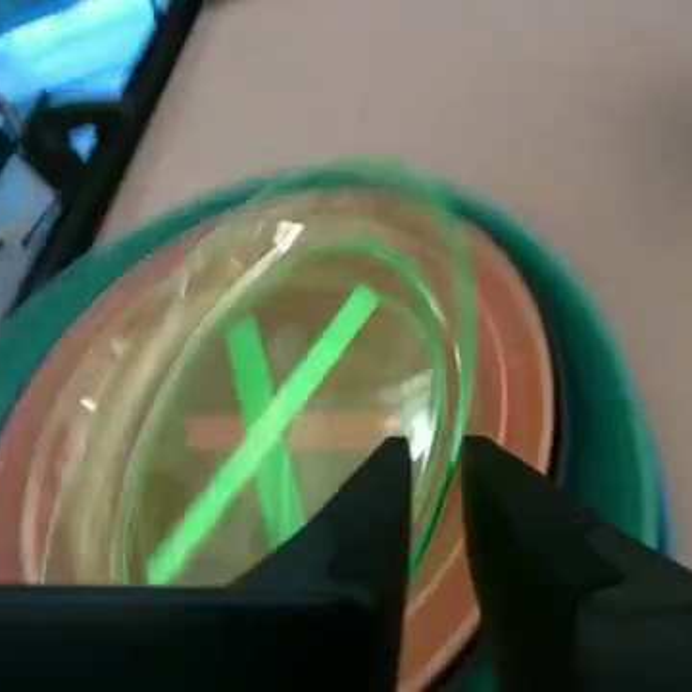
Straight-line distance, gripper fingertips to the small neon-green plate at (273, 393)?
about 3.7 inches
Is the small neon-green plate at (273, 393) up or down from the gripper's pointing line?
down
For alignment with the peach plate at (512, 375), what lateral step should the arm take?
1.0 inches to the right
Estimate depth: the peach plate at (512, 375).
about 6.4 inches
